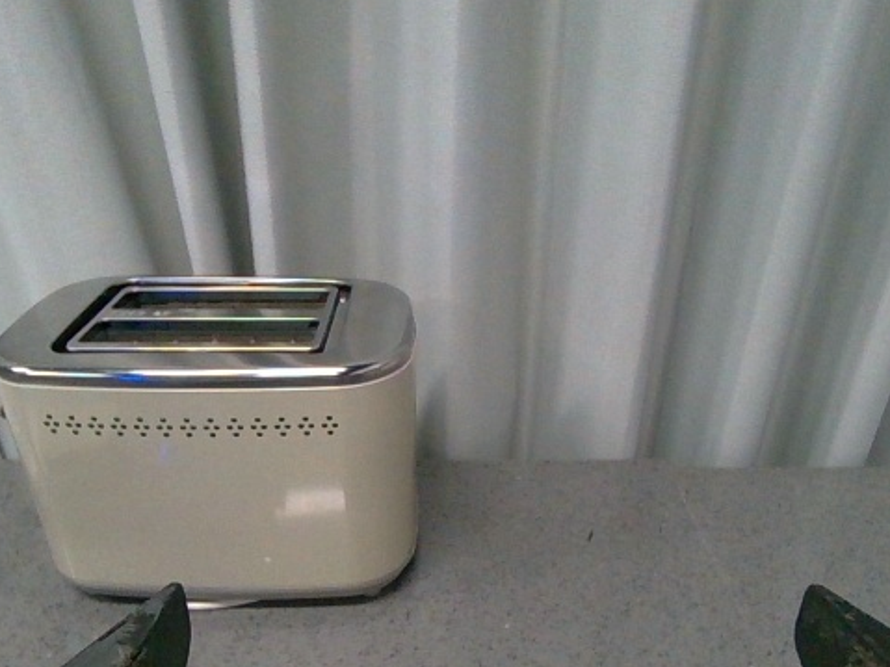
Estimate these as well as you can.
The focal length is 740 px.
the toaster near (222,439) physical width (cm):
23.7
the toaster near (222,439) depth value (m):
0.419
